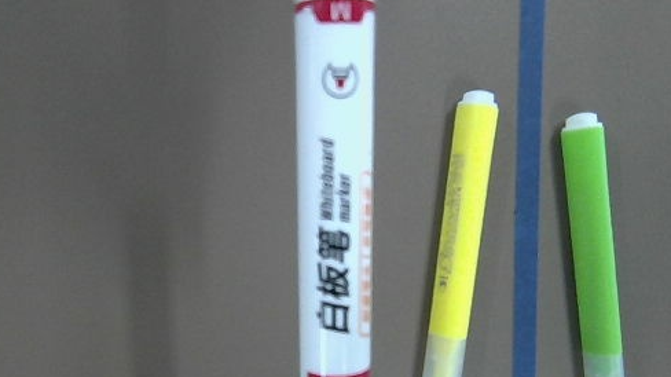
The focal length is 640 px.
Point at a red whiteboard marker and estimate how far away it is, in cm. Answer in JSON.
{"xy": [334, 2], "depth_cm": 11.6}
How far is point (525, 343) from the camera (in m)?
0.249
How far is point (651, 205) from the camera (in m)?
0.246
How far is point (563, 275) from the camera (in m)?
0.249
